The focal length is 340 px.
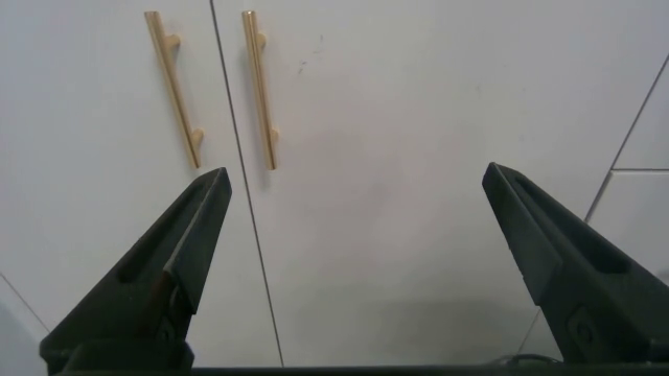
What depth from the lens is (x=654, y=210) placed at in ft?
1.274

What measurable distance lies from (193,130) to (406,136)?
0.220m

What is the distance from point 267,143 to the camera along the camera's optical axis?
33.1 centimetres

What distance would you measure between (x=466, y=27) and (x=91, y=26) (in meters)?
0.328

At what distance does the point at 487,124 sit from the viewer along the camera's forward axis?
337 millimetres

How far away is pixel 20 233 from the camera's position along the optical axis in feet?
1.500

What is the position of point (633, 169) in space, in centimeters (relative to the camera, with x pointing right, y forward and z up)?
(32.6, 36.1, 2.3)

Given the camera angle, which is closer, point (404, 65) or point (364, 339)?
point (404, 65)

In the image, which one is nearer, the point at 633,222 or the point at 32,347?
the point at 633,222

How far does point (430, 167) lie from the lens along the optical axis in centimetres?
36.9

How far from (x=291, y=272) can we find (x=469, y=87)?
32.6 cm

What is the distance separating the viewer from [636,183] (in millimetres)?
368

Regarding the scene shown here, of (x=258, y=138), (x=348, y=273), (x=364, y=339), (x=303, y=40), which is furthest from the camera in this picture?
(x=364, y=339)

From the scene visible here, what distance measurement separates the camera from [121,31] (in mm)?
300

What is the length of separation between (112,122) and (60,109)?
0.053 meters

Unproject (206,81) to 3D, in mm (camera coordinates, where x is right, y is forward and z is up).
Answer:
(-120, 324, 104)

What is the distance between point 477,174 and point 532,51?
0.429 feet

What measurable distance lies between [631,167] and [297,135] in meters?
0.359

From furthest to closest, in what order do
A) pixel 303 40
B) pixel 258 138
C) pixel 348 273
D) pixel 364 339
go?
pixel 364 339 > pixel 348 273 > pixel 258 138 > pixel 303 40

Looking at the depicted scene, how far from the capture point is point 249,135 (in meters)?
0.356

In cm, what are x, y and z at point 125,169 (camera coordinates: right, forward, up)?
(-23.7, 38.9, 2.5)

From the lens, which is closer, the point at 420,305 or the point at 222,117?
the point at 222,117

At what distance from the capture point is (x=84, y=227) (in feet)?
1.462
